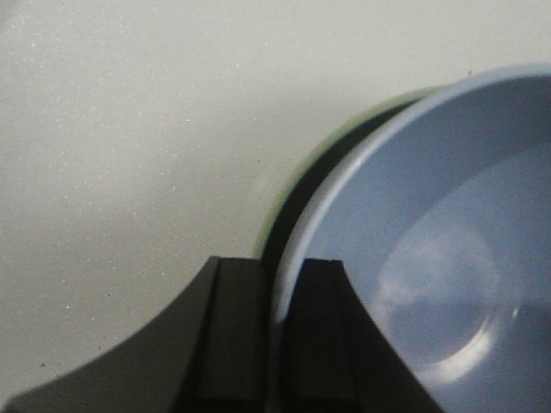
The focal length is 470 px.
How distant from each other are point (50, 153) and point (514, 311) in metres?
0.181

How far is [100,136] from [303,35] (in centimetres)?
9.1

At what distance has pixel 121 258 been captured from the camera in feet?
0.623

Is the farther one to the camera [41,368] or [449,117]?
[41,368]

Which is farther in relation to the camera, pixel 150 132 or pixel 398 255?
pixel 150 132

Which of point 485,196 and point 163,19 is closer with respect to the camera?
point 485,196

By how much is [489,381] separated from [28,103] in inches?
7.72

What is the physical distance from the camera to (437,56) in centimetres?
19.7

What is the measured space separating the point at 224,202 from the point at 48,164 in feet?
0.226

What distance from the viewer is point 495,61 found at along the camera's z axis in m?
0.200

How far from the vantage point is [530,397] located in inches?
6.38

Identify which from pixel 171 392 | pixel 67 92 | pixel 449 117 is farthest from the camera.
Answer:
pixel 67 92

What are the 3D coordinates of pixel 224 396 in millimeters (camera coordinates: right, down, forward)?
(-8, 29, 73)

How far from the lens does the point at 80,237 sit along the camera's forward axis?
7.39 inches

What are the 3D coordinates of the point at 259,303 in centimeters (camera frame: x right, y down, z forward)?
(-0.3, 2.0, 9.8)

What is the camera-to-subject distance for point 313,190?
191 millimetres

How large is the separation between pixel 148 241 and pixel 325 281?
10.4 cm

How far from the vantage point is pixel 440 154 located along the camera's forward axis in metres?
0.142

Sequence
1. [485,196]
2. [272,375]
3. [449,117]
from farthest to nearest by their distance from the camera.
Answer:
1. [485,196]
2. [449,117]
3. [272,375]

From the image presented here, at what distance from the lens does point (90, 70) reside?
184mm

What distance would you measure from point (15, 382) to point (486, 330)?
0.584ft

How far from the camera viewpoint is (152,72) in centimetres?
18.6

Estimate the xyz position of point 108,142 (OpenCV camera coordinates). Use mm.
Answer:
(-65, -25, 187)
